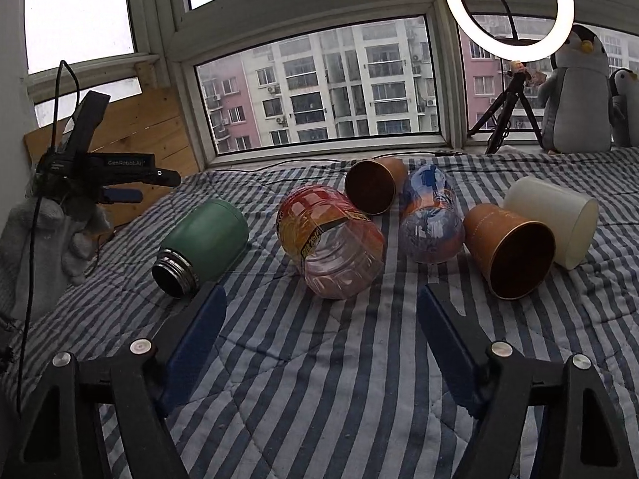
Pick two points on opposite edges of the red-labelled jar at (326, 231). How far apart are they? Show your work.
True size ≈ 11.8 cm
Edges: (298, 189), (365, 290)
Size in pixels = sqrt((365 - 298)^2 + (290 - 189)^2) = 121 px
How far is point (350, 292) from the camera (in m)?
0.268
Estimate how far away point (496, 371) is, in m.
0.062
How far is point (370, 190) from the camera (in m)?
0.409
